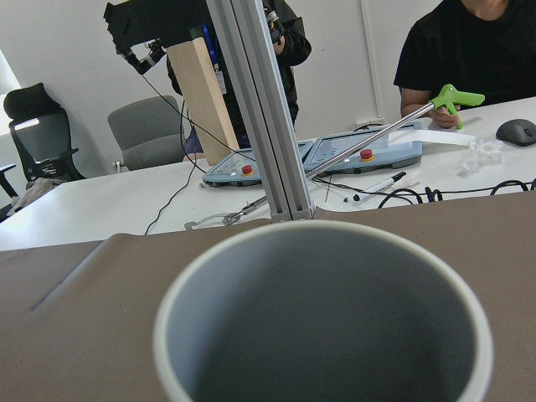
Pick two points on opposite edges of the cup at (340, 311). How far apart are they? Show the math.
Actual size ≈ 8.4 cm
Opposite edges: (158, 311), (482, 311)
Apparent size = 482 − 158 = 324 px
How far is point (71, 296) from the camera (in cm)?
60.3
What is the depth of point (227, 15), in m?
0.48
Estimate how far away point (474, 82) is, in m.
1.21
